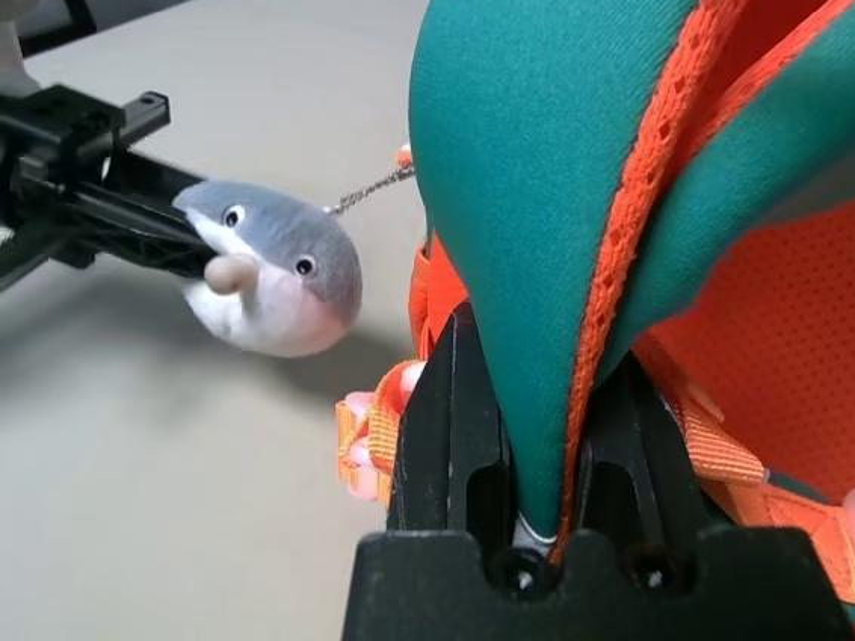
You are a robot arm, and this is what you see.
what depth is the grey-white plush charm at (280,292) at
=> 222 mm
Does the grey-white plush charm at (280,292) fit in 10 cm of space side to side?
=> yes
